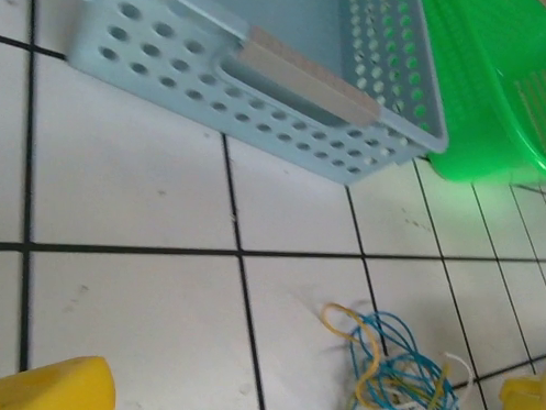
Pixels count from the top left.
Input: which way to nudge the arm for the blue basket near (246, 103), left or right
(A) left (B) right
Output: A
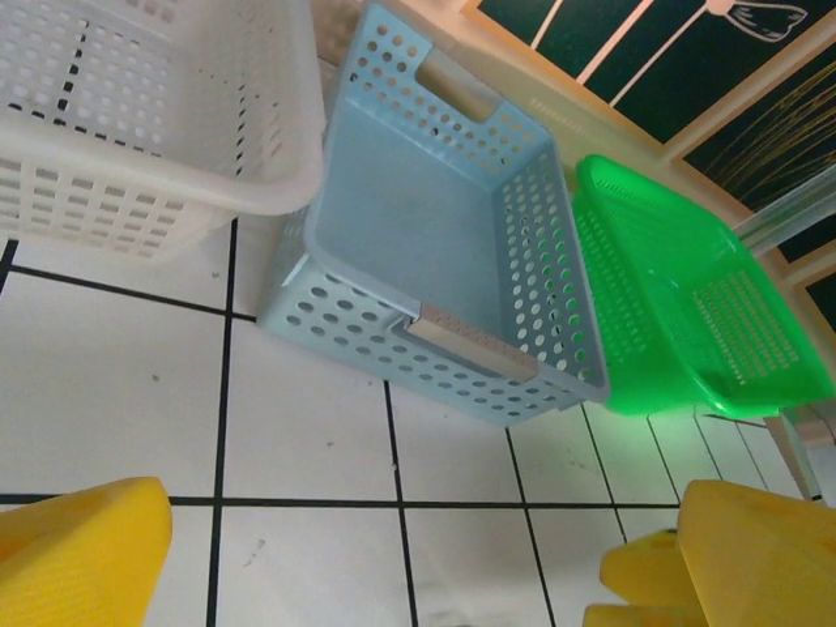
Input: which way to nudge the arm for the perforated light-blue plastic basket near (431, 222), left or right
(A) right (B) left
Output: A
